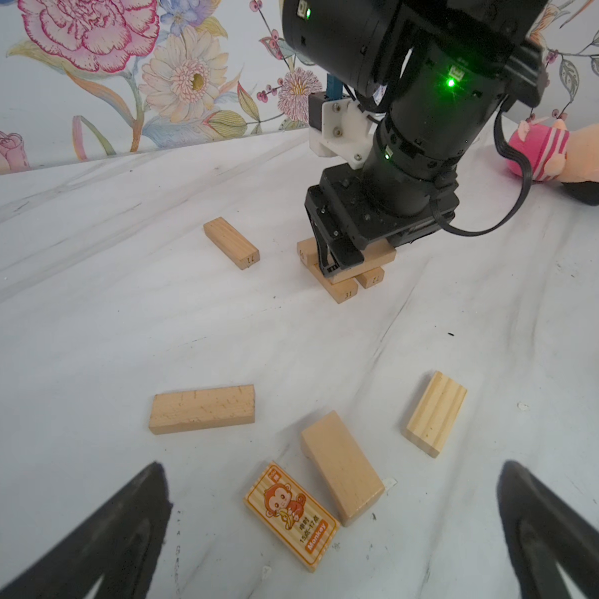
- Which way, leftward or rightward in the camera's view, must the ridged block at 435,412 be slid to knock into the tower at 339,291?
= leftward
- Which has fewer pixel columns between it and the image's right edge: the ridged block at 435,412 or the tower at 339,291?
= the ridged block
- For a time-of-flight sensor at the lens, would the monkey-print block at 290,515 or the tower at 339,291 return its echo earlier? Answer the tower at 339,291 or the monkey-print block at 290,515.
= the monkey-print block
